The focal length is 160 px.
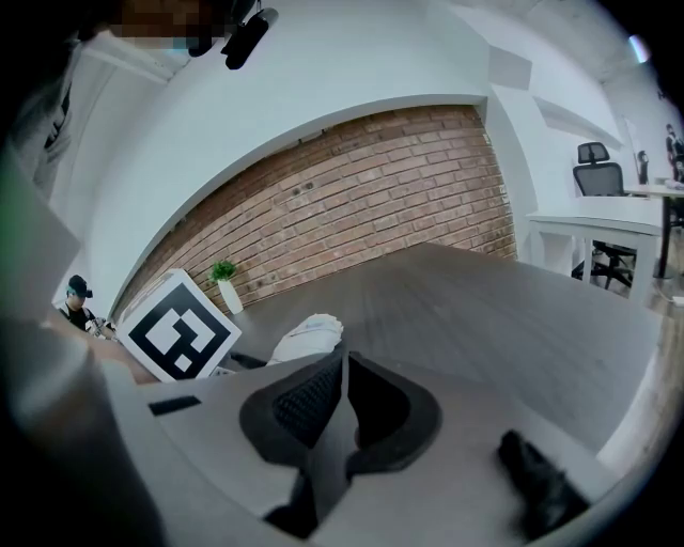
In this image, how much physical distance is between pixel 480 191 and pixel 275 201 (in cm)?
111.1

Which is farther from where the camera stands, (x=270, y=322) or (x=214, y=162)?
(x=214, y=162)

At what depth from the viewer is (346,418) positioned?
0.434 ft

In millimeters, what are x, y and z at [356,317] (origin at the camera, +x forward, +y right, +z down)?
(331, 25, 94)

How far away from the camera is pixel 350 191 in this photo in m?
0.73

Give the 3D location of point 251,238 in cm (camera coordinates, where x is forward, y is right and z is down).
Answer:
(80.5, -50.7, -18.8)

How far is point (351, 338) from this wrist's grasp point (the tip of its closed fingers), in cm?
17.4

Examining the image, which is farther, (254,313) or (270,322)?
(254,313)

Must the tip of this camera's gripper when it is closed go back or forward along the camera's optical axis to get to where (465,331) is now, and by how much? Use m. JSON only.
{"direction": "forward", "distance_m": 0.072}

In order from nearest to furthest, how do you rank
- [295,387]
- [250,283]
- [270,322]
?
[295,387]
[270,322]
[250,283]

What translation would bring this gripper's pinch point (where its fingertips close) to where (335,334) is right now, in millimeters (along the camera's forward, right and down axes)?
(133, -7, 43)

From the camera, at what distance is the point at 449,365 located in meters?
0.15

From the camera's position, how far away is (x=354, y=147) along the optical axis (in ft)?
2.21

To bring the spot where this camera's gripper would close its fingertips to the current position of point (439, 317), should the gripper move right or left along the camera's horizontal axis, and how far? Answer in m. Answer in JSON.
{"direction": "right", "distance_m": 0.158}

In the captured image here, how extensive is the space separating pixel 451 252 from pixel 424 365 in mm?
448

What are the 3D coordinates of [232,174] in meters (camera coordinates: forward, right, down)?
(0.657, -0.575, -0.506)

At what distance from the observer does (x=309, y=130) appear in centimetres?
58.9

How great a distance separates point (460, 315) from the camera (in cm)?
21.1

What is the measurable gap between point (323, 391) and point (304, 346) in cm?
13.5

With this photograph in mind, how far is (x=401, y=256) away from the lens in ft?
2.16

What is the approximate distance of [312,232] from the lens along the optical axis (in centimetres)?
78.4

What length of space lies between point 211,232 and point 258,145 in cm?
58.6

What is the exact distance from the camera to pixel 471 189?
681 millimetres

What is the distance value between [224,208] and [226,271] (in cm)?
37.1

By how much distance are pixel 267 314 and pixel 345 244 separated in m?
0.48

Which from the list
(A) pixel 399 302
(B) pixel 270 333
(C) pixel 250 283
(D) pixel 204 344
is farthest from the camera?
(C) pixel 250 283

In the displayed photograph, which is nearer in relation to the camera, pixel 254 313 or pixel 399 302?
pixel 399 302
